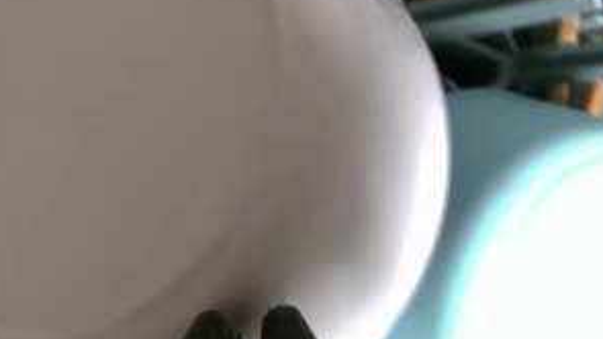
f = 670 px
**Question:** Depth reading at point (187, 37)?
(A) 6.0 cm
(B) 10.6 cm
(C) 18.5 cm
**Answer:** B

**Question:** Report the depth value at point (144, 188).
(A) 10.4 cm
(B) 20.5 cm
(C) 40.3 cm
**Answer:** A

**Question:** From where this photo was taken, how far away is point (475, 148)?
(A) 17.3 cm
(B) 35.8 cm
**Answer:** A

**Question:** Which is farther out, point (471, 170) or point (225, 293)?
(A) point (225, 293)
(B) point (471, 170)
**Answer:** B

